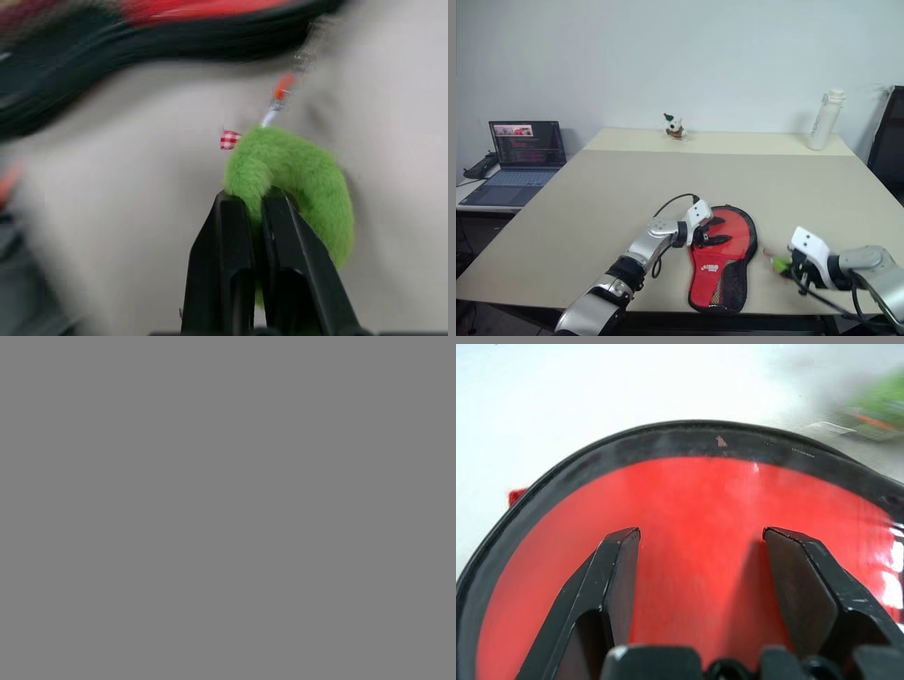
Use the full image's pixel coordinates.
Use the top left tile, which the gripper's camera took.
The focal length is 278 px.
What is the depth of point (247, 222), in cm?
7.2
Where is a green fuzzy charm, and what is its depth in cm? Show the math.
Location: (301, 179)
Opposite edges: (230, 157), (353, 219)
Span in pixels = √((353 − 230)² + (219 − 157)²) = 138 px
Actual span ≈ 4.8 cm
Distance from the camera = focal length × actual span ÷ span in pixels = 278 × 4.8 ÷ 138 = 9.7 cm
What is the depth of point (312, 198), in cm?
9.5
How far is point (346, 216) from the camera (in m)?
0.093
